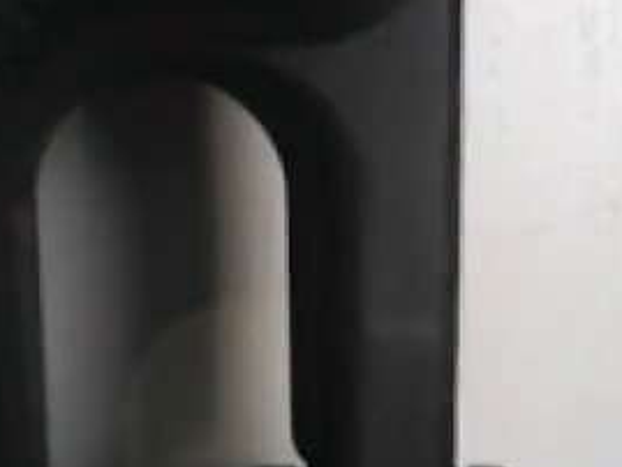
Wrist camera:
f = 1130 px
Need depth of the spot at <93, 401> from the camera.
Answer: Approximately 0.133 meters
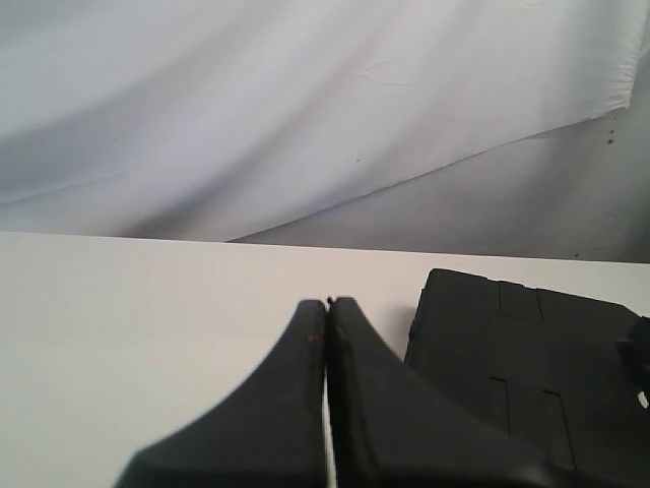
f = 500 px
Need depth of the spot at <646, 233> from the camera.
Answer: Approximately 1.048 meters
